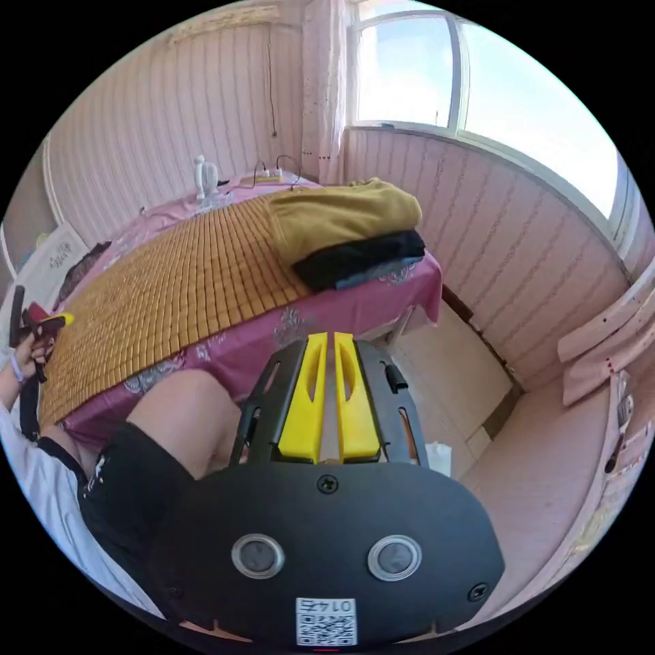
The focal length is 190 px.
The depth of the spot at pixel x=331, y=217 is 413 millimetres.
